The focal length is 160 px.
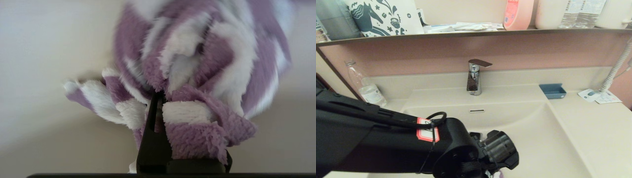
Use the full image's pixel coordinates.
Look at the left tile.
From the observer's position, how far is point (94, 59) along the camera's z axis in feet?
0.53

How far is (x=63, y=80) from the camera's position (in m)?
0.17

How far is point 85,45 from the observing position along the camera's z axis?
0.505 ft

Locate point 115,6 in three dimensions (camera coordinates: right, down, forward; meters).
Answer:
(-0.037, -0.073, 0.138)

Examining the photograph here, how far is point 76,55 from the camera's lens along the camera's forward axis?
0.16 meters

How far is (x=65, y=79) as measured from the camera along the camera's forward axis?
0.17 m

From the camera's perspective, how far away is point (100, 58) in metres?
0.16

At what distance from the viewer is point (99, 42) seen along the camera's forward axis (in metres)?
0.15

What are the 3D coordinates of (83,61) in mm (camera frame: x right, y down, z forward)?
(-76, -30, 162)

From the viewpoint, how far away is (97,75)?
167 millimetres

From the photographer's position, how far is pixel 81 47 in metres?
0.15
